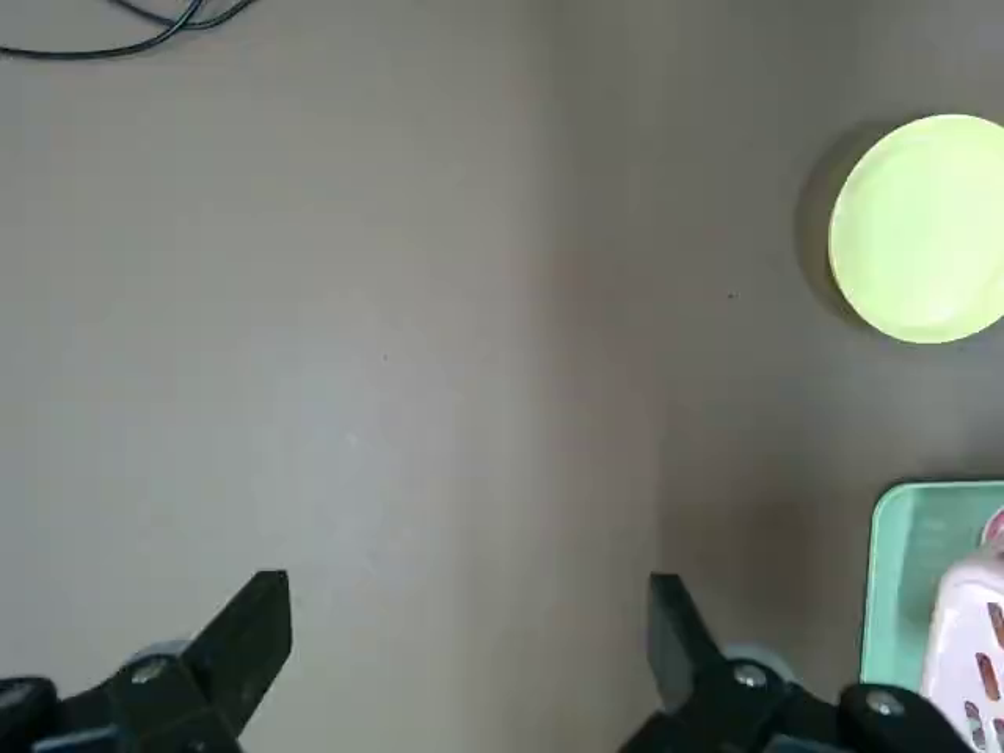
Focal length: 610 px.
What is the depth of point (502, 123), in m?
0.501
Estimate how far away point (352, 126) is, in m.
0.499
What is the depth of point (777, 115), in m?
0.505
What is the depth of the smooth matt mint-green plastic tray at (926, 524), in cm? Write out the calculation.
Physical size ~ 19.9 cm
Edge pixels: (861, 673), (950, 483)
Apparent size = sqrt((950 - 861)**2 + (673 - 483)**2) = 210 px
Distance = focal length * physical size / apparent size = 610 * 19.9 / 210 = 57.8 cm
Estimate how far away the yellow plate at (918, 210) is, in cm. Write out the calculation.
Physical size ~ 18.2 cm
Edge pixels: (916, 121), (916, 342)
Apparent size = 342 - 121 = 221 px
Distance = focal length * physical size / apparent size = 610 * 18.2 / 221 = 50.2 cm
